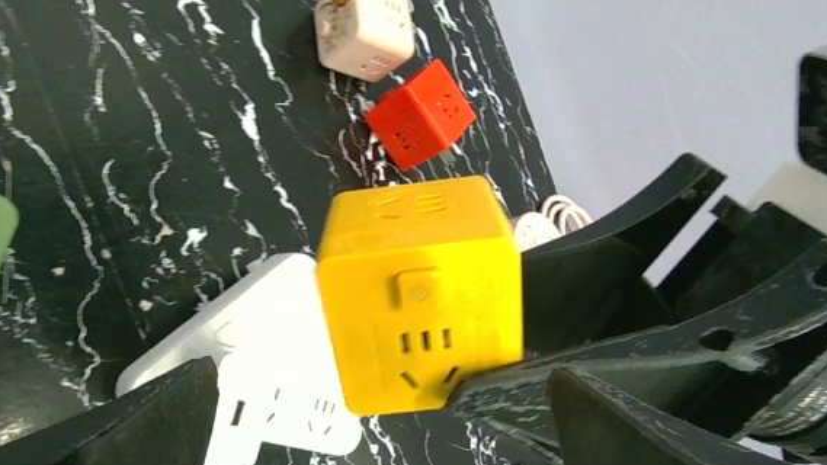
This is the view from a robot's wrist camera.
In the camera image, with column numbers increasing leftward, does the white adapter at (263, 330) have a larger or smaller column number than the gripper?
Larger

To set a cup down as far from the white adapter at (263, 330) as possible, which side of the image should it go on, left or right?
Right

